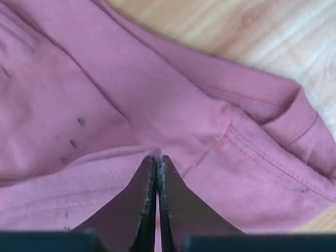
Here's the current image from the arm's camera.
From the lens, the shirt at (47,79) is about 0.234 meters away.
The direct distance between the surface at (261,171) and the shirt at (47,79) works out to 0.141 meters.
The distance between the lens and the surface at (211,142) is 0.232 meters.
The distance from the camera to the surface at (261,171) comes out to 0.231 meters.
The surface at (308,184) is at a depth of 0.225 meters.
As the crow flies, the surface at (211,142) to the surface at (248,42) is 0.063 meters.
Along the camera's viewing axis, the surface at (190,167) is 0.237 meters out.
